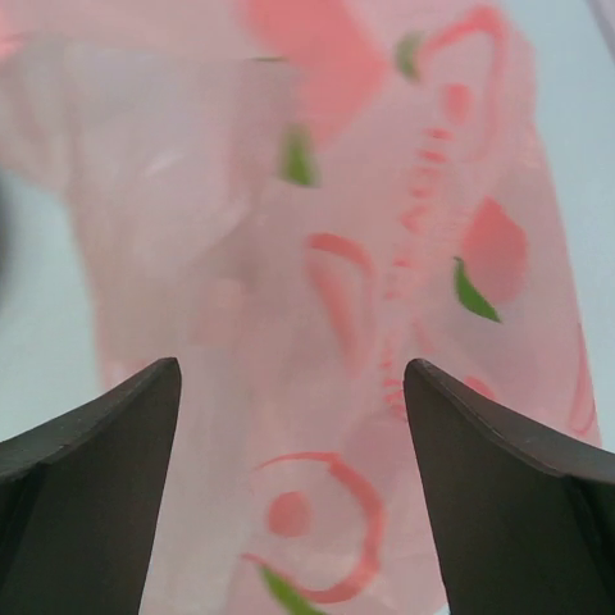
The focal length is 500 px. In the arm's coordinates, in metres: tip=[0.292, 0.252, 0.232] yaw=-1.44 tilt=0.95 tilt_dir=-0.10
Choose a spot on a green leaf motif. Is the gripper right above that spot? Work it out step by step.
Green leaf motif: at (285, 595)
Going straight down, the gripper lands at: (203, 342)
Offset right in the image ≈ 0.055 m
Offset up in the image ≈ -0.180 m
Image right, in the arm's axes = (cos(yaw), sin(yaw)) = (cos(-1.44), sin(-1.44)) = (0.130, -0.991)
Image up, in the arm's axes = (-sin(yaw), cos(yaw)) = (0.991, 0.130)
Move = offset right × image right + offset up × image up = 0.055 × (0.130, -0.991) + (-0.180) × (0.991, 0.130) = (-0.171, -0.078) m
Target = tip + move = (0.292, 0.252) + (-0.171, -0.078) = (0.121, 0.174) m
Distance to move = √((-0.171)² + (-0.078)²) = 0.188 m
Lined up (within 0.02 m)? 0.188 ≥ 0.02, so no
